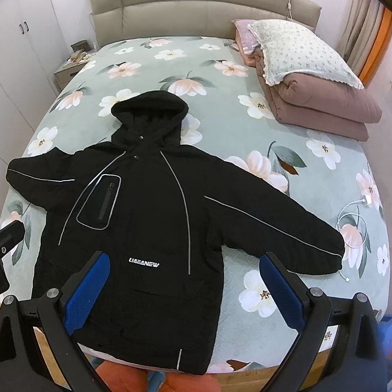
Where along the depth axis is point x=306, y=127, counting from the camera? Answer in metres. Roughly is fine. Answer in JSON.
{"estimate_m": 0.65}

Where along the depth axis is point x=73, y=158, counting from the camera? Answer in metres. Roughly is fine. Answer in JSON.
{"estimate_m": 0.52}

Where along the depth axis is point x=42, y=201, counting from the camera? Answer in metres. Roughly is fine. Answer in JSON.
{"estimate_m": 0.45}

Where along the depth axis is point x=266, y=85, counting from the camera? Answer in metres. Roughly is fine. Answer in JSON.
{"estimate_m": 0.72}

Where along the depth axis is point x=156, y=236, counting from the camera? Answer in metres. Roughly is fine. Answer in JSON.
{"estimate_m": 0.44}

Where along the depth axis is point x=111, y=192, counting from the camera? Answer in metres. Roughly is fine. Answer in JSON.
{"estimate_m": 0.49}

